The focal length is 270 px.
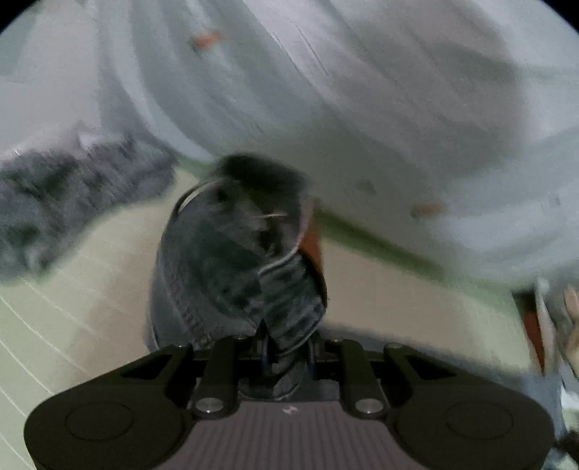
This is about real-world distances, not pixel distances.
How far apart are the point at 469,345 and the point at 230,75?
590mm

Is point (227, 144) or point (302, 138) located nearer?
point (302, 138)

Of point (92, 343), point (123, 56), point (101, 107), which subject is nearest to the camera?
point (92, 343)

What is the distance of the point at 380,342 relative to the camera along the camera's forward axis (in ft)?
1.106

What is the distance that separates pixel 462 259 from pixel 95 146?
0.787 meters

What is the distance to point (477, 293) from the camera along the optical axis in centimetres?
50.1

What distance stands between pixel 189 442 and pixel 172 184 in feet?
1.737

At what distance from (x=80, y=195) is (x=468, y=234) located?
63.8 cm

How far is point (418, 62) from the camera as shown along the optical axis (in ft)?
0.810

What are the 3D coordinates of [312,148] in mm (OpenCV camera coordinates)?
(38, -161, 375)

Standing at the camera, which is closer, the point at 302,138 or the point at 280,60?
the point at 280,60

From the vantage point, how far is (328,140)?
13.97 inches

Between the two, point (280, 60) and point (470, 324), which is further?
point (470, 324)

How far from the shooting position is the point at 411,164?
0.338 metres

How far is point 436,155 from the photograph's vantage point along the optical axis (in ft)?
1.038

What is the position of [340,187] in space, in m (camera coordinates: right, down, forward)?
(0.084, -0.111, 0.410)

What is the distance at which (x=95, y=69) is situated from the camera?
1.294 feet

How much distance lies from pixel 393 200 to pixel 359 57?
8.65 inches

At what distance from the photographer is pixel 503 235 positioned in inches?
14.24

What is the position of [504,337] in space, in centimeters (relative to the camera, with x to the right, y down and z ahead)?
(46.0, 16.8, 41.1)

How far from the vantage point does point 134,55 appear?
1.186 ft

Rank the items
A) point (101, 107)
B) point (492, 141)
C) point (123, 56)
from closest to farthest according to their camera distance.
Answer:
point (492, 141), point (123, 56), point (101, 107)

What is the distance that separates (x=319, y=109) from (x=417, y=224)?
241 mm
